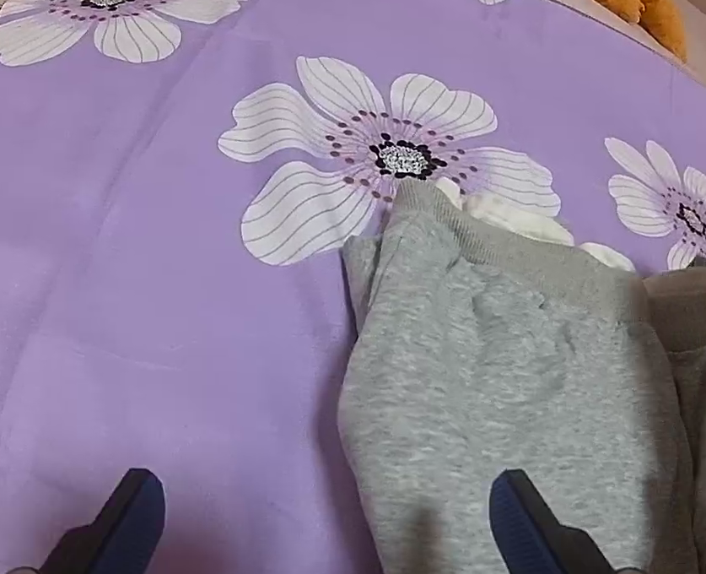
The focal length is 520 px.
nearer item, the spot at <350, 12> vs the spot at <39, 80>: The spot at <39, 80>
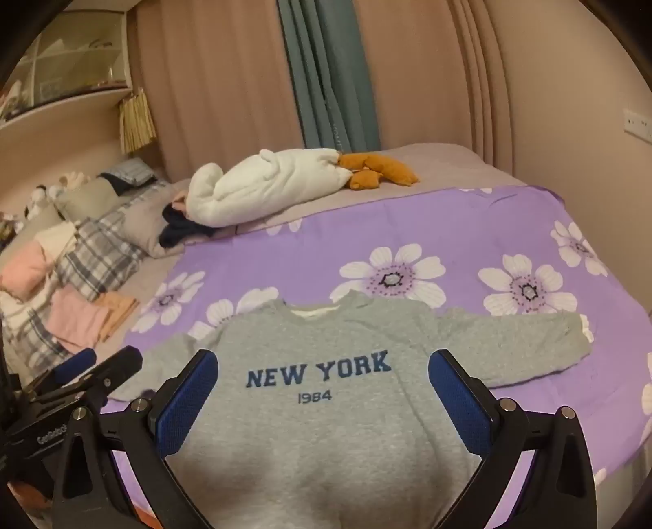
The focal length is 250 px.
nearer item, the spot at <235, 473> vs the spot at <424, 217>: The spot at <235, 473>
